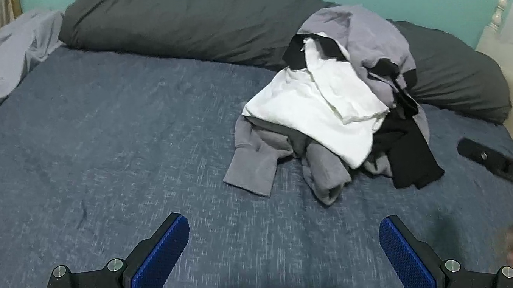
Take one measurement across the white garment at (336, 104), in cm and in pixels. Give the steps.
Physical size ≈ 20.9 cm
Edge pixels: (275, 75), (380, 126)
Size in the image = √((380 − 275)² + (126 − 75)²) = 117 px
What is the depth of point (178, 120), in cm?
42.5
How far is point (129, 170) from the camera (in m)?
0.326
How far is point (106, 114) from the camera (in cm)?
39.7
